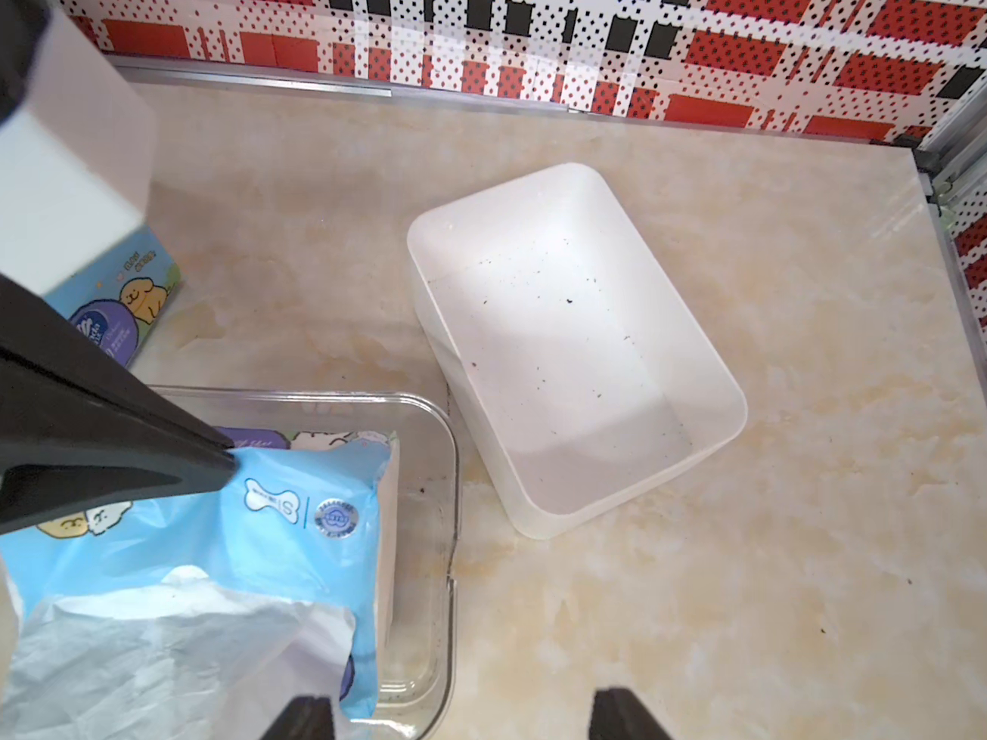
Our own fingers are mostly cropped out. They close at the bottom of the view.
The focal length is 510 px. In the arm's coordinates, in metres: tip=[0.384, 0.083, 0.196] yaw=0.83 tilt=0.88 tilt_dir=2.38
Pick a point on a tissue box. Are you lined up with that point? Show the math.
Tissue box: at (115, 294)
Where the gripper would land if lowered straight down: (450, 703)
Offset right in the image ≈ -0.196 m
Offset up in the image ≈ 0.198 m
Image right, in the arm's axes = (cos(yaw), sin(yaw)) = (cos(0.83), sin(0.83)) = (0.675, 0.738)
Image up, in the arm's axes = (-sin(yaw), cos(yaw)) = (-0.738, 0.675)
Move = offset right × image right + offset up × image up = -0.196 × (0.675, 0.738) + 0.198 × (-0.738, 0.675) = (-0.278, -0.011) m
Target = tip + move = (0.384, 0.083) + (-0.278, -0.011) = (0.106, 0.072) m
Length of the move = √((-0.278)² + (-0.011)²) = 0.278 m
Lined up (within 0.02 m)? 0.278 ≥ 0.02, so no
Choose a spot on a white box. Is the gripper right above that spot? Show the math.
White box: at (594, 388)
Where the gripper would land if lowered straight down: (450, 703)
Offset right in the image ≈ 0.090 m
Offset up in the image ≈ 0.169 m
Image right, in the arm's axes = (cos(yaw), sin(yaw)) = (cos(0.83), sin(0.83)) = (0.675, 0.738)
Image up, in the arm's axes = (-sin(yaw), cos(yaw)) = (-0.738, 0.675)
Move = offset right × image right + offset up × image up = 0.090 × (0.675, 0.738) + 0.169 × (-0.738, 0.675) = (-0.064, 0.180) m
Target = tip + move = (0.384, 0.083) + (-0.064, 0.180) = (0.320, 0.263) m
Length of the move = √((-0.064)² + 0.180²) = 0.191 m
Lined up (within 0.02 m)? 0.191 ≥ 0.02, so no
